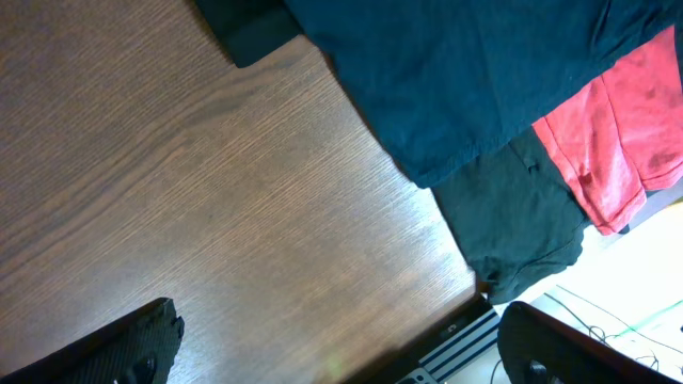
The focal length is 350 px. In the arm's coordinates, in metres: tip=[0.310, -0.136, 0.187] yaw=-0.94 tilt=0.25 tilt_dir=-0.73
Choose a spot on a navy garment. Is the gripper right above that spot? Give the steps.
Navy garment: pixel (459, 68)
Where the gripper would land: (279, 144)
Offset right in the picture ≈ 0.135 m
Offset up in the picture ≈ 0.058 m
Picture right, in the arm's axes = (cos(yaw), sin(yaw)) = (cos(-0.94), sin(-0.94)) = (0.590, -0.808)
Picture up, in the arm's axes = (-sin(yaw), cos(yaw)) = (0.808, 0.590)
Move = offset right × picture right + offset up × picture up = 0.135 × (0.590, -0.808) + 0.058 × (0.808, 0.590) = (0.127, -0.075) m
Goal = tip + move = (0.310, -0.136) + (0.127, -0.075) = (0.437, -0.211) m
Length of the move = √(0.127² + (-0.075)²) = 0.147 m
Lined up (within 0.02 m)? 0.147 ≥ 0.02, so no
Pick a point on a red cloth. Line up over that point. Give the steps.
Red cloth: pixel (610, 133)
Where the gripper would land: (279, 144)
Offset right in the picture ≈ 0.299 m
Offset up in the picture ≈ 0.001 m
Picture right, in the arm's axes = (cos(yaw), sin(yaw)) = (cos(-0.94), sin(-0.94)) = (0.590, -0.808)
Picture up, in the arm's axes = (-sin(yaw), cos(yaw)) = (0.808, 0.590)
Move = offset right × picture right + offset up × picture up = 0.299 × (0.590, -0.808) + 0.001 × (0.808, 0.590) = (0.177, -0.241) m
Goal = tip + move = (0.310, -0.136) + (0.177, -0.241) = (0.487, -0.377) m
Length of the move = √(0.177² + (-0.241)²) = 0.299 m
Lined up to begin with (within 0.02 m)? 0.299 ≥ 0.02, so no
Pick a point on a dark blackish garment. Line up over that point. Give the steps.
Dark blackish garment: pixel (515, 218)
Where the gripper would land: (279, 144)
Offset right in the picture ≈ 0.224 m
Offset up in the picture ≈ -0.082 m
Picture right, in the arm's axes = (cos(yaw), sin(yaw)) = (cos(-0.94), sin(-0.94)) = (0.590, -0.808)
Picture up, in the arm's axes = (-sin(yaw), cos(yaw)) = (0.808, 0.590)
Move = offset right × picture right + offset up × picture up = 0.224 × (0.590, -0.808) + (-0.082) × (0.808, 0.590) = (0.066, -0.229) m
Goal = tip + move = (0.310, -0.136) + (0.066, -0.229) = (0.376, -0.365) m
Length of the move = √(0.066² + (-0.229)²) = 0.238 m
Lined up to begin with (within 0.02 m)? 0.238 ≥ 0.02, so no
